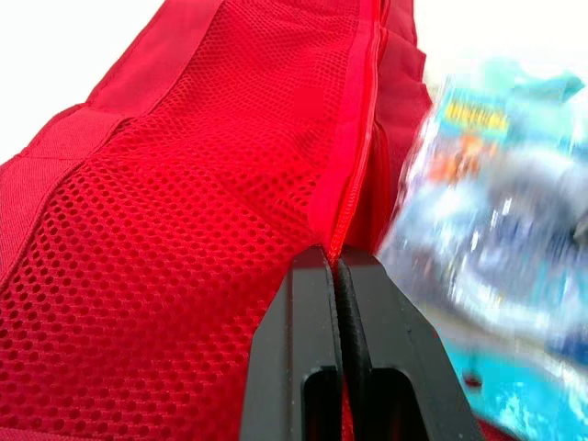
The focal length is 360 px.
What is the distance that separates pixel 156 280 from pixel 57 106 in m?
0.116

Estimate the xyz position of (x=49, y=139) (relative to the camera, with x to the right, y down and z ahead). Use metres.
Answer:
(-0.103, -0.034, 0.149)

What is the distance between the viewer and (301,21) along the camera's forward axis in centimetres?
19.1

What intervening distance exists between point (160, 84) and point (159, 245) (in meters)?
0.094

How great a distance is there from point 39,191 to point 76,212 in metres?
0.020

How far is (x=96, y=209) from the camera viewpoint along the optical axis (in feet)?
0.386

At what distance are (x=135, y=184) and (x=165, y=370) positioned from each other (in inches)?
2.54

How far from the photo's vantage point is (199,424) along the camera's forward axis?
86 mm

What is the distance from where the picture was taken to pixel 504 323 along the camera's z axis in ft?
0.332

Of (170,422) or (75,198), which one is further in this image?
(75,198)

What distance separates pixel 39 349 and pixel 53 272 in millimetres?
22

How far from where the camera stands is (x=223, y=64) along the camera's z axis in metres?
0.172

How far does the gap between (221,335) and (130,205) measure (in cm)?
5.5

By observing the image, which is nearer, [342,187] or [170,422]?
[170,422]

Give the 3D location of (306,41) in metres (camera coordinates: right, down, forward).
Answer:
(0.006, -0.090, 0.179)

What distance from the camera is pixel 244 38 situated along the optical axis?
17.9 centimetres

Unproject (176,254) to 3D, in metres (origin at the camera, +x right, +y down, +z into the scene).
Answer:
(-0.035, 0.010, 0.108)

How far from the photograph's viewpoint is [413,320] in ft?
0.216

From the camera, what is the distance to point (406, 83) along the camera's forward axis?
0.181m

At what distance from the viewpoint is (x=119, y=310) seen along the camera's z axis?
0.099 meters

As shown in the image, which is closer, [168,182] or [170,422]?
[170,422]
